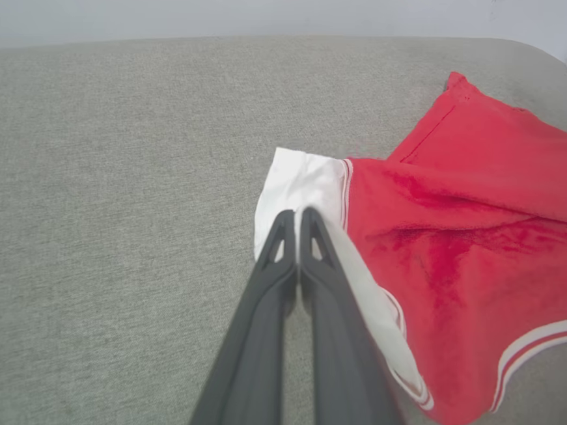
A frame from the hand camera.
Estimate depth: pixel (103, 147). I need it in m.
0.258

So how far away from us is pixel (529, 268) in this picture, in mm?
225

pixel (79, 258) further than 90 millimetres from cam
Yes.

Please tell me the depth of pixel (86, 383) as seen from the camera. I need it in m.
0.171

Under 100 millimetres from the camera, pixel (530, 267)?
No.

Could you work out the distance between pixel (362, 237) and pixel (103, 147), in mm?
209

